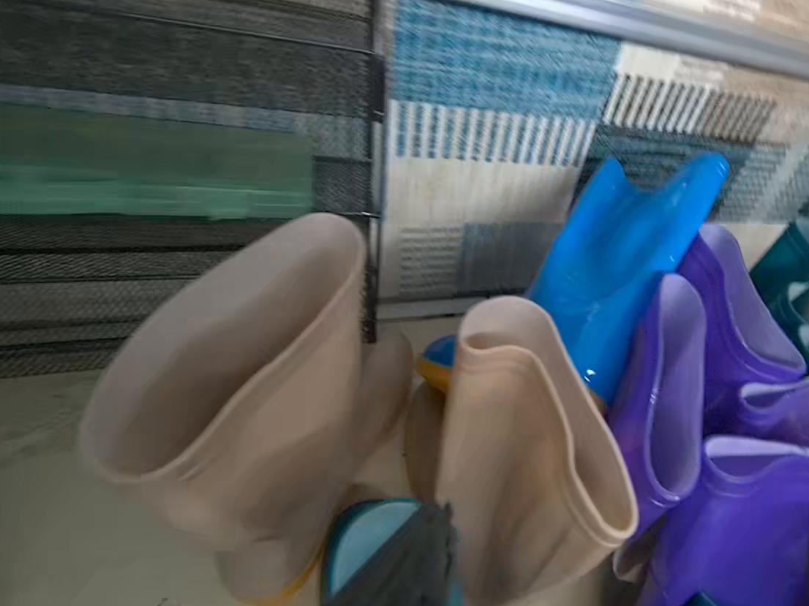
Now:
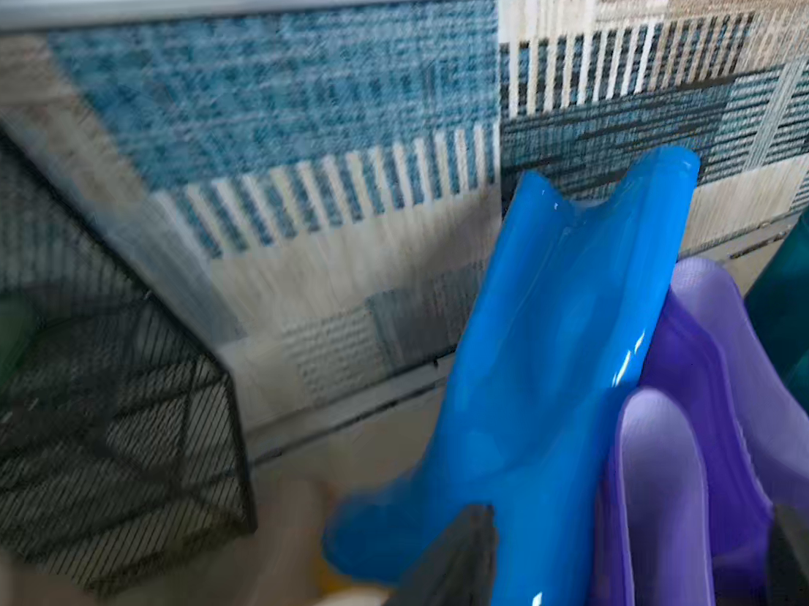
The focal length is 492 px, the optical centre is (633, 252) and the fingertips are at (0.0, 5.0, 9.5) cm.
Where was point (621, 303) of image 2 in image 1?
[668, 230]
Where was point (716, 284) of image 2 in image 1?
[727, 242]
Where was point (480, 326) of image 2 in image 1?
[569, 234]
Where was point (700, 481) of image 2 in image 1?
[703, 328]
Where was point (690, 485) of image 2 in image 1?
[698, 324]
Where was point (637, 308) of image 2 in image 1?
[678, 234]
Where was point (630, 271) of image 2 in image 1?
[676, 214]
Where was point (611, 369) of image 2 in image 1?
[657, 262]
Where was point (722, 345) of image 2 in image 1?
[726, 269]
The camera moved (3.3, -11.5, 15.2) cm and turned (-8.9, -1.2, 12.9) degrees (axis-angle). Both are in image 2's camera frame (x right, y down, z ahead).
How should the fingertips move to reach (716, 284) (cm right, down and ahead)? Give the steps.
Match in image 1: (727, 242)
Lens distortion: small
Corrected for the turn = (727, 242) rotated by (8.9, 1.2, -12.9) degrees = (726, 143)
Parallax in y = 143 − 284 = -141 px
Pixels from centre = 143 − 252 = -109 px
Depth = (focal length × move down − pixels from centre × move ahead) ÷ parallax = (492 × (-11.5) − (-109) × 15.2) ÷ (-141) = (-5658 − (-1656.8)) ÷ (-141) = -4001.2 ÷ (-141) = 28.4 cm
Right of the camera = (x − centre x) × depth ÷ focal length = (716 − 633) × 28.4 ÷ 492 = 4.8 cm
Down from the camera = (y − centre y) × depth ÷ focal length = (284 − 252) × 28.4 ÷ 492 = 1.8 cm
Offset = (right, down, depth) − fingertips = (4.8, 1.8, 28.4) − (0.0, 5.0, 9.5) = (4.8, -3.2, 18.9) cm
Between the fingers? no
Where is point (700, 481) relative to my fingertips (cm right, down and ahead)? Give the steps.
Match in image 1: (703, 328)
Lens distortion: small
Corrected for the turn = (703, 328) rotated by (8.9, 1.2, -12.9) degrees = (719, 233)
Parallax in y = 233 − 481 = -248 px
Pixels from centre = 233 − 252 = -19 px
Depth = (focal length × move down − pixels from centre × move ahead) ÷ parallax = (492 × (-11.5) − (-19) × 15.2) ÷ (-248) = (-5658 − (-288.8)) ÷ (-248) = -5369.2 ÷ (-248) = 21.6 cm
Right of the camera ≈ 3.0 cm
Down from the camera ≈ 9.5 cm
Offset = (right, down, depth) − fingertips = (3.0, 9.5, 21.6) − (0.0, 5.0, 9.5) = (3.0, 4.5, 12.1) cm
Between the fingers? no
